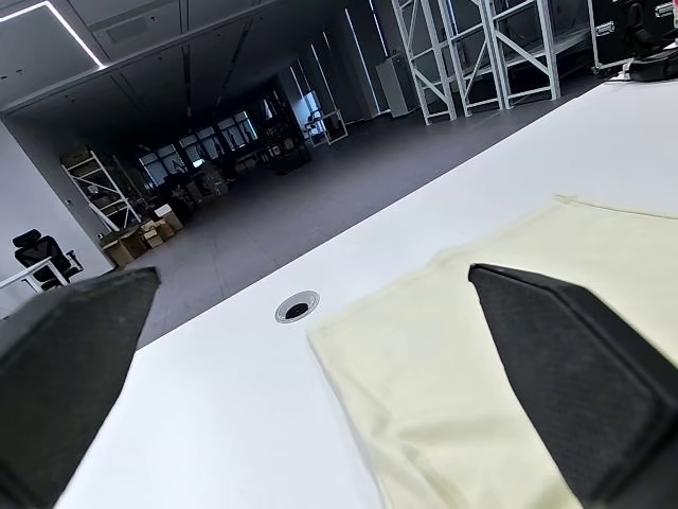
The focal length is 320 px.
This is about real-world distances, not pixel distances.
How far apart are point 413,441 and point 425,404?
0.026 meters

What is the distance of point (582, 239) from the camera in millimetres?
291

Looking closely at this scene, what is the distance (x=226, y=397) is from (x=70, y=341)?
0.263 meters

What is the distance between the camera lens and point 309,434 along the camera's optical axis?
0.757ft

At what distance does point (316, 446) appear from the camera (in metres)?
0.221

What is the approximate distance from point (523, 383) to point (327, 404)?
0.196 metres

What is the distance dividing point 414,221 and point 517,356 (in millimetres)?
388

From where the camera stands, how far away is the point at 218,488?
0.221 meters

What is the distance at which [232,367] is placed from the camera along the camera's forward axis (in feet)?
1.081

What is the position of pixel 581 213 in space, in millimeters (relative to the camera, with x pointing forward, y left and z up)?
(320, -244, 54)

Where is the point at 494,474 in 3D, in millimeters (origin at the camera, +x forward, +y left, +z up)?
(165, -81, -106)

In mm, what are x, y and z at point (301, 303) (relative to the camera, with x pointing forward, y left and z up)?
(381, 42, -42)

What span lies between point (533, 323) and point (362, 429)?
179 mm

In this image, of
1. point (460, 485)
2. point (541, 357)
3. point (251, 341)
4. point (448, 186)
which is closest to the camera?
point (541, 357)

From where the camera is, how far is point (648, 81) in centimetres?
55.5

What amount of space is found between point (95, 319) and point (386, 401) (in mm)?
200

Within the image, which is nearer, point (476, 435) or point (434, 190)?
point (476, 435)

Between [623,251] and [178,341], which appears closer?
[623,251]

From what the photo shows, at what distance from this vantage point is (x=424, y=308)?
11.59 inches

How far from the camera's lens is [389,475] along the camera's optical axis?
18.7 cm

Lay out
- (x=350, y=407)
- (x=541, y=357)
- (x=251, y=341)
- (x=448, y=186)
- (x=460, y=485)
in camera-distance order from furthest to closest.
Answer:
(x=448, y=186) > (x=251, y=341) > (x=350, y=407) > (x=460, y=485) > (x=541, y=357)

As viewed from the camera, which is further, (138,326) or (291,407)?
(291,407)

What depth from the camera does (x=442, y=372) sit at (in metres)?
0.230
